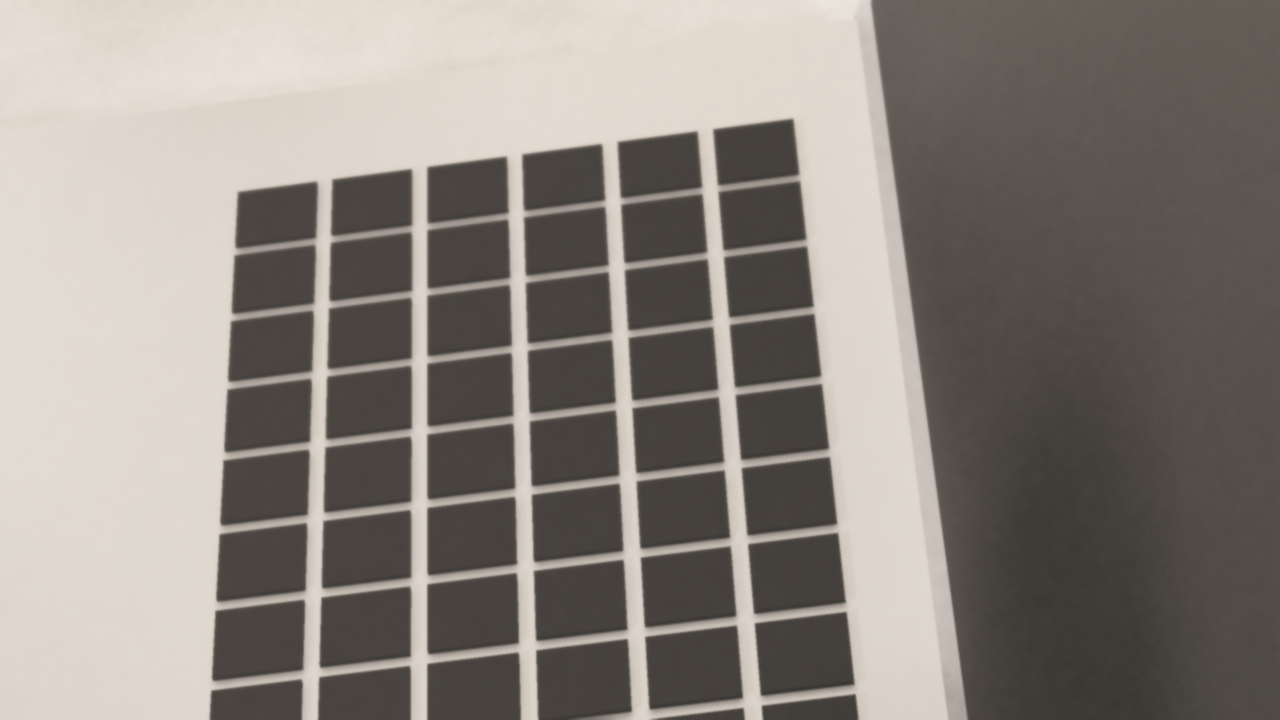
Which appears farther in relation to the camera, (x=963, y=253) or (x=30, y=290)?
(x=30, y=290)

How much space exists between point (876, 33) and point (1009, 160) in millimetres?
108

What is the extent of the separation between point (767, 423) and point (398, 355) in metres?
0.074

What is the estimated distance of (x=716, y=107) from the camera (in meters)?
0.778

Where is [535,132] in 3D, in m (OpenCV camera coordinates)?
(-0.021, -0.045, 0.780)

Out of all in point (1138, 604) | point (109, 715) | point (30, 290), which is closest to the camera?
point (1138, 604)

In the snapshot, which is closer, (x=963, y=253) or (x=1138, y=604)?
(x=1138, y=604)

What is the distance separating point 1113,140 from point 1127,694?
0.314 ft

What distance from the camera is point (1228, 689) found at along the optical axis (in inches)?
20.84

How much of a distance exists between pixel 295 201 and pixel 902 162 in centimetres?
12.3

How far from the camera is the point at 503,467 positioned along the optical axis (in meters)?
0.711

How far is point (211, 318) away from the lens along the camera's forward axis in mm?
753

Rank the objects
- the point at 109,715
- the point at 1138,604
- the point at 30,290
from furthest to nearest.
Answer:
the point at 30,290, the point at 109,715, the point at 1138,604

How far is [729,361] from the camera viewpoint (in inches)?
28.51

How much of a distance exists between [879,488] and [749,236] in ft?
0.239

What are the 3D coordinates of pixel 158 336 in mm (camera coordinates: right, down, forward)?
(-92, -4, 751)

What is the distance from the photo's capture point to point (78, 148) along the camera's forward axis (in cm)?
79.6

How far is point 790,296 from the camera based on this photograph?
0.733m

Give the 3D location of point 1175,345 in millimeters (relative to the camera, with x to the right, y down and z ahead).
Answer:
(78, -2, 572)

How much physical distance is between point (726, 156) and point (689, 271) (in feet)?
0.109

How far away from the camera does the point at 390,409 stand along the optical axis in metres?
0.726

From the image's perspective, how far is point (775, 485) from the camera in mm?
698
